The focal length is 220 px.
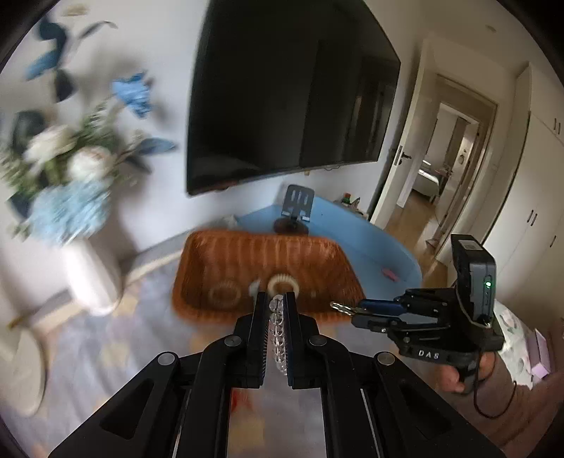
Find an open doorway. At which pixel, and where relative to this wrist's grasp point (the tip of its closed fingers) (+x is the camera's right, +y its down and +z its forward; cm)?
[444, 169], offset (368.8, -158.0, 341.3)

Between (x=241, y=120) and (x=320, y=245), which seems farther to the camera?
(x=320, y=245)

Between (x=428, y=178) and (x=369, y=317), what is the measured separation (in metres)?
4.906

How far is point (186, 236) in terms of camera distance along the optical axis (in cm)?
43.9

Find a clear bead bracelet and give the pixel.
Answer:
(277, 328)

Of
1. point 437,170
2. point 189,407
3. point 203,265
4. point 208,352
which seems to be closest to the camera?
point 189,407

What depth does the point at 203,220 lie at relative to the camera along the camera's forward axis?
0.476 m

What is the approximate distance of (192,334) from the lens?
28.5 cm

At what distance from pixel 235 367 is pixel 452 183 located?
4.458 metres

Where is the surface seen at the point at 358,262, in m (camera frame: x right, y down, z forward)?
(0.201, 0.057, 0.507)

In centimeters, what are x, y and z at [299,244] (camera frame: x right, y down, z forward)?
(4.5, 0.9, 42.7)

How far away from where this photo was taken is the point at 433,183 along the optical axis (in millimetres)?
3625

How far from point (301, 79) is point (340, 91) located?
0.169 metres

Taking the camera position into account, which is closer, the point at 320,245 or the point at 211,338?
the point at 211,338

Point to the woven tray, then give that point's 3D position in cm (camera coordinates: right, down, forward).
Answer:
(226, 254), at (-9.7, 2.7, 40.6)

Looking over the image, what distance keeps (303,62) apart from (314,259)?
15.50 inches

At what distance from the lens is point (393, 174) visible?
4.726 feet

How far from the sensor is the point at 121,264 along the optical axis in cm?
33.5

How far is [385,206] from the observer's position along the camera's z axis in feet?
5.677

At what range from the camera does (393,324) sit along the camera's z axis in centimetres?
18.6

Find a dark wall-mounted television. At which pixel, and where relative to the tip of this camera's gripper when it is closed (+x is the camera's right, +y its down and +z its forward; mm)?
[282, 95], offset (10, -285, 187)
